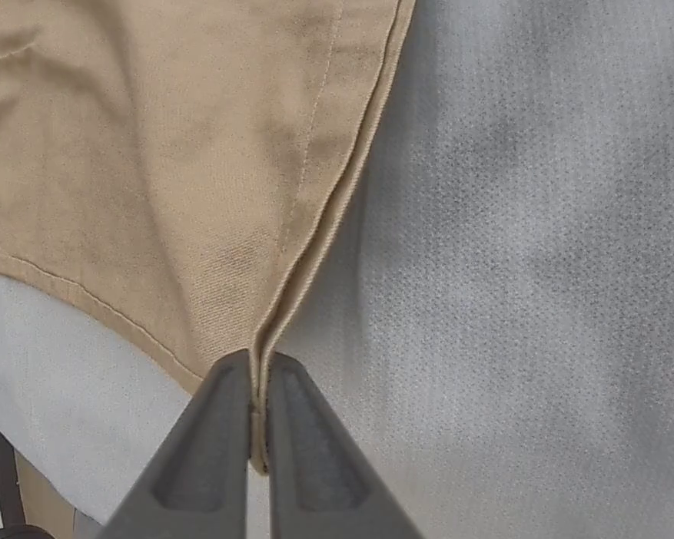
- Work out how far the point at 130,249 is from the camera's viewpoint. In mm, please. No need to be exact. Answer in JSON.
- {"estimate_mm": 171}
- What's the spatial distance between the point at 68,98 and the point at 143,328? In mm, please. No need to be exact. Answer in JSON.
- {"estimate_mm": 132}
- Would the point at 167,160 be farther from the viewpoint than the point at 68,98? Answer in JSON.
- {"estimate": false}
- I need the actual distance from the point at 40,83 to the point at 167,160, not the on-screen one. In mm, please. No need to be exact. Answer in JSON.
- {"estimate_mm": 133}
